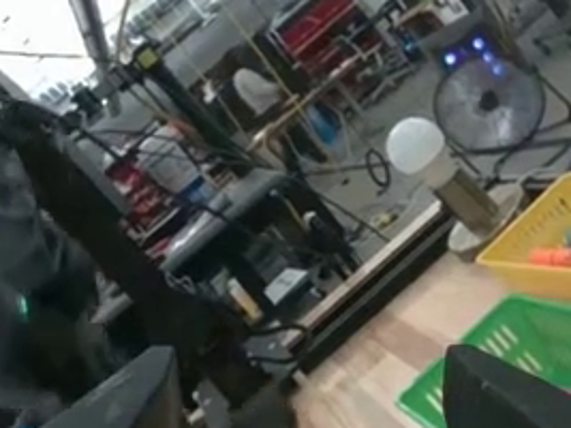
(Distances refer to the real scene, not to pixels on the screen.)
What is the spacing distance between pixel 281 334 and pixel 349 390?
18.1 centimetres

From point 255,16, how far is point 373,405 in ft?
12.259

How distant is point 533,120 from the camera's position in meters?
3.556

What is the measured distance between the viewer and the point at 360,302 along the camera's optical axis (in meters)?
0.795

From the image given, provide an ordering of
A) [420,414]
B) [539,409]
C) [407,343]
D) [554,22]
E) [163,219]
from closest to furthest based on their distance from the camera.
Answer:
[539,409], [420,414], [407,343], [163,219], [554,22]

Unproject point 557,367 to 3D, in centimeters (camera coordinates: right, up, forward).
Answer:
(17.9, -10.2, 46.5)

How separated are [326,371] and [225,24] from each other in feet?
11.844

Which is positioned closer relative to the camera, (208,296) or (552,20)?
(208,296)

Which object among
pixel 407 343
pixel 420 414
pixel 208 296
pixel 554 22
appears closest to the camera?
pixel 420 414

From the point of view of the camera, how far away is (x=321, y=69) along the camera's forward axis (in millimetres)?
4138

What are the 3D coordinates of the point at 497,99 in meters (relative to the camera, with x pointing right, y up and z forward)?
(1.058, 0.572, 3.592)

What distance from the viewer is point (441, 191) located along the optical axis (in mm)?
719

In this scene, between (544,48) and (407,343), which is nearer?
(407,343)

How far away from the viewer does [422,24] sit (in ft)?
13.578

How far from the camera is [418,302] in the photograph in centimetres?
73.2

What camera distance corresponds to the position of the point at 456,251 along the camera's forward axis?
2.409 feet

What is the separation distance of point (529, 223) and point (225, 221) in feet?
2.365

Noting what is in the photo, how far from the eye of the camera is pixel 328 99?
4.177 metres

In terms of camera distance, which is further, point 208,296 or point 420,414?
point 208,296

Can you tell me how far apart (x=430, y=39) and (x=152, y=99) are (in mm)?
2867

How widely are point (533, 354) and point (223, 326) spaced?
0.375 meters

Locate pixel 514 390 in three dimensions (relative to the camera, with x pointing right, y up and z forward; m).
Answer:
(0.029, -0.022, 0.088)

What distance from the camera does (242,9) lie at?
4091mm
